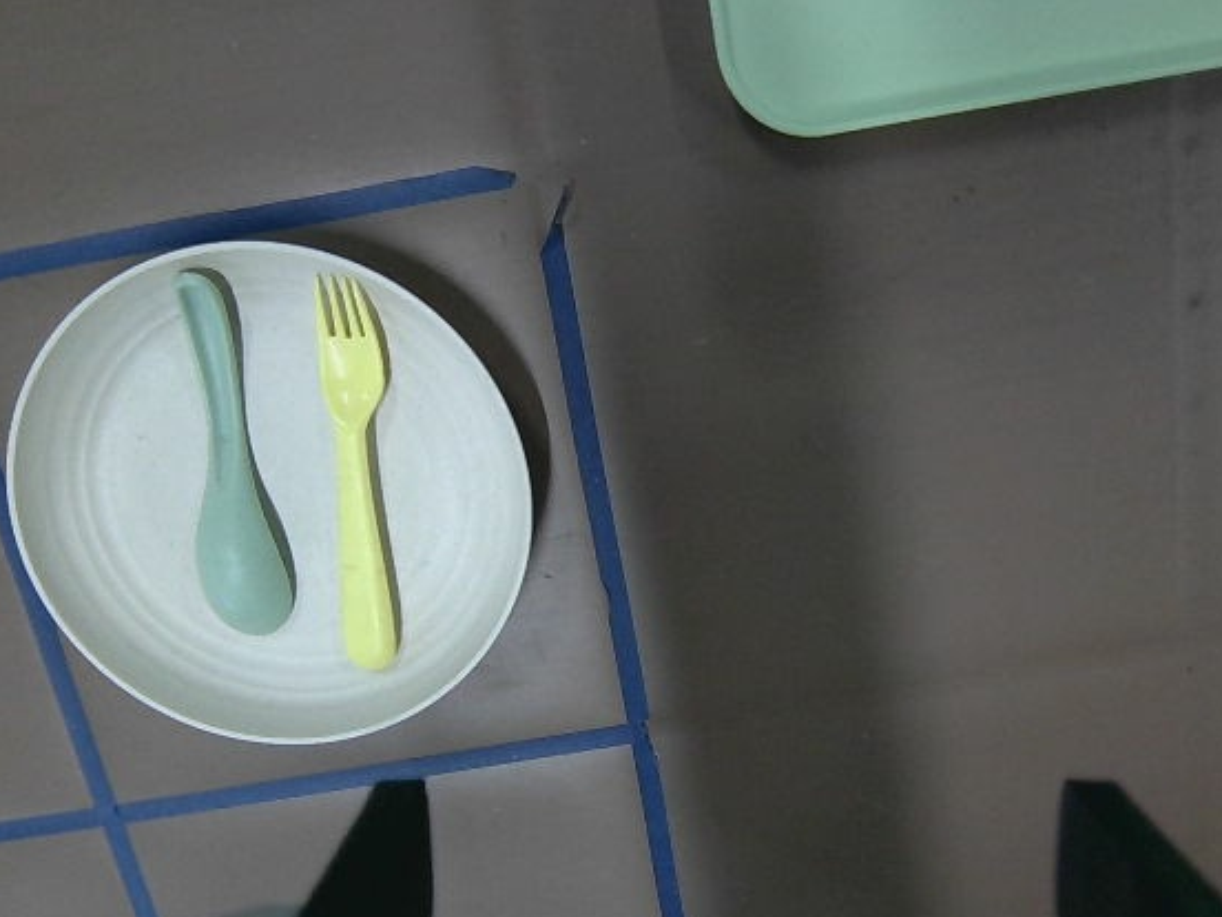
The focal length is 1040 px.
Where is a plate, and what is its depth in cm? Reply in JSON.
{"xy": [107, 448], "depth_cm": 41.6}
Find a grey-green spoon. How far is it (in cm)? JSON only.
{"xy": [249, 588], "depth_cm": 42.5}
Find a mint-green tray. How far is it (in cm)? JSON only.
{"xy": [840, 34], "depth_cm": 38.0}
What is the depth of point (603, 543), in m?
0.436
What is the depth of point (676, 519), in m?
0.433
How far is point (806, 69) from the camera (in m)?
0.383
